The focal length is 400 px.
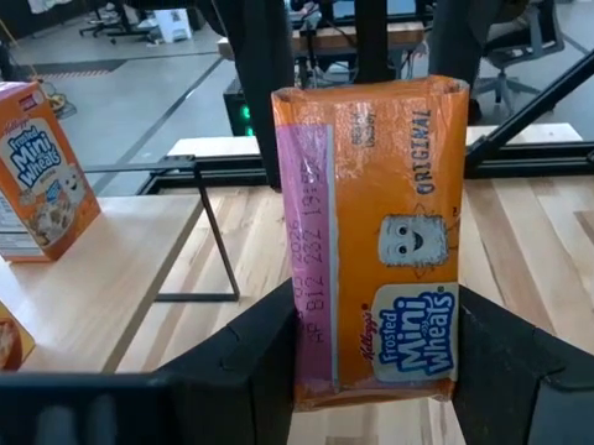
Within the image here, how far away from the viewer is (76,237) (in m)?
0.358

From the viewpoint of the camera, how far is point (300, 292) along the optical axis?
8.4 centimetres

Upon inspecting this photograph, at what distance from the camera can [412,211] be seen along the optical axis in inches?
3.11

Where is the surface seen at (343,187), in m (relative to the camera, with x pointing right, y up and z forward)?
(0.009, 0.007, 0.080)

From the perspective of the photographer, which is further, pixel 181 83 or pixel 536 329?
pixel 181 83

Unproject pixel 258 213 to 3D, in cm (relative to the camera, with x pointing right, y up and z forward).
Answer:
(-5.7, 1.4, 61.4)

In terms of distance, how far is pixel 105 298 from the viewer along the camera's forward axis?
296 millimetres

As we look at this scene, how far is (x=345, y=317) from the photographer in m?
0.083

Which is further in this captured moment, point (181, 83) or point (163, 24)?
point (163, 24)

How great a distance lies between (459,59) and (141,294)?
262mm

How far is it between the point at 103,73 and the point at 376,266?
17.381ft

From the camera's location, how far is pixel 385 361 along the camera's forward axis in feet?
0.274

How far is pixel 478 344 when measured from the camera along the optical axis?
0.073m

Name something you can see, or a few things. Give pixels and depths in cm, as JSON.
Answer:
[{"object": "orange box", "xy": [374, 235], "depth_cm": 8.1}]

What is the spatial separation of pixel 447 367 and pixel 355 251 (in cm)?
3.2

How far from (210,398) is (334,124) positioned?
0.055 meters

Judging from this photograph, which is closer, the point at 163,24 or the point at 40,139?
the point at 40,139

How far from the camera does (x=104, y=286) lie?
1.003ft
